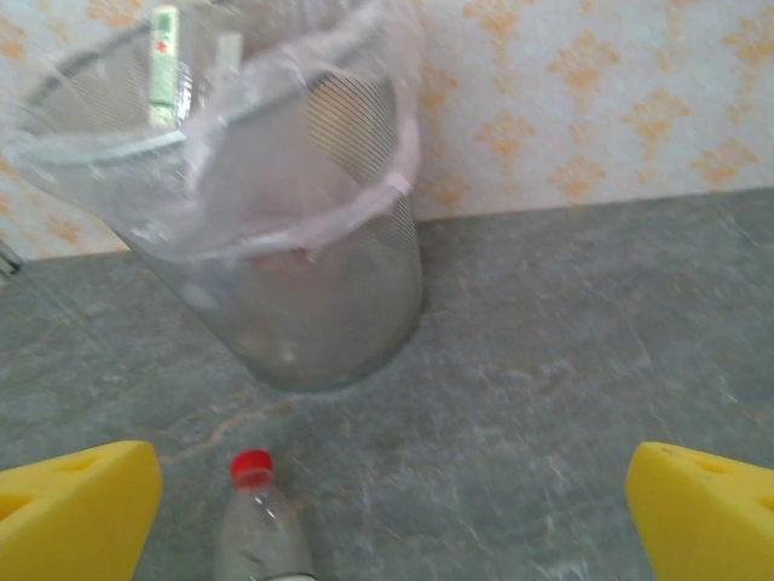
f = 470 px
For the TCP to aim directly at the red-capped bottle, the required in-plane correction is 3.5 inches left and 8.8 inches down.
In the gripper's forward direction, the gap from the tips to the red-capped bottle measures 5.5 inches.
